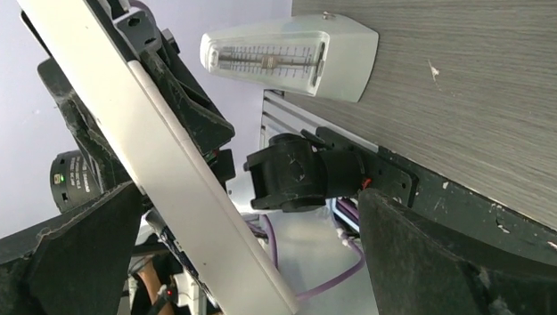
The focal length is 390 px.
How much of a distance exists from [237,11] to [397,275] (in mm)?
631

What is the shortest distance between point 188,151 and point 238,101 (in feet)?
2.098

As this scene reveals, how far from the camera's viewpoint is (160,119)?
0.413ft

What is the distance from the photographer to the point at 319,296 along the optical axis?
2.103ft

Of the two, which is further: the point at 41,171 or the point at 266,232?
the point at 266,232

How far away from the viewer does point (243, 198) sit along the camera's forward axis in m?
0.458

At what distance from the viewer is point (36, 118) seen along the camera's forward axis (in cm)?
60.3

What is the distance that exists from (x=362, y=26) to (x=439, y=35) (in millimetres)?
115

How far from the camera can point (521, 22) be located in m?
0.316

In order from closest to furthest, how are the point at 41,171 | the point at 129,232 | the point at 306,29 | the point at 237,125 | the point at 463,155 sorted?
the point at 129,232 < the point at 463,155 < the point at 306,29 < the point at 41,171 < the point at 237,125

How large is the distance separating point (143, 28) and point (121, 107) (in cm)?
10.8

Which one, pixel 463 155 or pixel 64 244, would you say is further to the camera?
pixel 463 155

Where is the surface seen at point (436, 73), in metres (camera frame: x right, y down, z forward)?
(0.158, -0.085, 0.395)

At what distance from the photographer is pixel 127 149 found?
4.89 inches

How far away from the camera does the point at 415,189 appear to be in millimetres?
432

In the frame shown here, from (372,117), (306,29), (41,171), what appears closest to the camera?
(306,29)

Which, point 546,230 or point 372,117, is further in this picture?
point 372,117

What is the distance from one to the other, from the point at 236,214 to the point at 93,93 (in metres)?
0.063

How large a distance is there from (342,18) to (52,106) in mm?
476

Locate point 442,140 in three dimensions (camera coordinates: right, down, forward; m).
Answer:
(0.165, -0.018, 0.397)

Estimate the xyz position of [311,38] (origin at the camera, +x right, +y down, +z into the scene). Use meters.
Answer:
(0.038, -0.139, 0.450)

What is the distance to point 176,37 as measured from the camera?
2.094 feet

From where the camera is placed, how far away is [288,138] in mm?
449
